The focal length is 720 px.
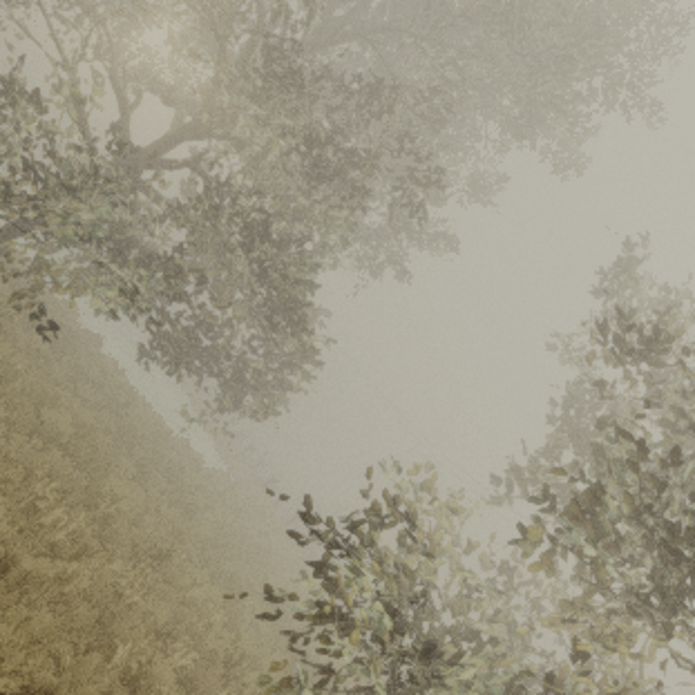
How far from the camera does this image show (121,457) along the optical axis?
14664mm

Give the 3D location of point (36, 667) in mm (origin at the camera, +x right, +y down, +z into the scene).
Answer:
(-2731, 2873, 6580)

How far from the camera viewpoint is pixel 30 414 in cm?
1133

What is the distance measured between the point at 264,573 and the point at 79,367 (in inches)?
305

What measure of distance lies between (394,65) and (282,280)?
9.03 m

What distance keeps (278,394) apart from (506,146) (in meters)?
8.52

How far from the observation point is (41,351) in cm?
1561

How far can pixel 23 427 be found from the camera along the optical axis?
10895 millimetres

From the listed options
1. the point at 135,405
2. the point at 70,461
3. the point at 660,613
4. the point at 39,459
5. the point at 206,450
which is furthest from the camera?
the point at 206,450

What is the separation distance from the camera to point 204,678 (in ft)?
29.9

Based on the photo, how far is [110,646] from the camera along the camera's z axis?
8.28 m

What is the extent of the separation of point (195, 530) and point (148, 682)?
7.55 metres

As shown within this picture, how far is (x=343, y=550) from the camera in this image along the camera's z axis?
6.54 metres

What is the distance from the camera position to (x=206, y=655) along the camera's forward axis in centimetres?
1029

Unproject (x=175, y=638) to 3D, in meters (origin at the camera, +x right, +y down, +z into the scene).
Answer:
(-2.35, 4.08, 10.08)

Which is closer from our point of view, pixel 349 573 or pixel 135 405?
pixel 349 573

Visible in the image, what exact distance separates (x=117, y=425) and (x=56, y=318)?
4.86 metres

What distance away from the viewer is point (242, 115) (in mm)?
12078

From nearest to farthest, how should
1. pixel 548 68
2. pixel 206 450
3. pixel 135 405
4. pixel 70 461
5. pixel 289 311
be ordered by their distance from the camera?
pixel 70 461, pixel 289 311, pixel 548 68, pixel 135 405, pixel 206 450

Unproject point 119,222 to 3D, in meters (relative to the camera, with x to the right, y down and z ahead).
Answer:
(-3.78, -2.08, 12.77)

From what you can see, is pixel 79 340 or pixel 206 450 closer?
pixel 79 340

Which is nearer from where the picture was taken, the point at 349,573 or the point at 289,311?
the point at 349,573

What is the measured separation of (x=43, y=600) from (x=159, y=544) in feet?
14.5
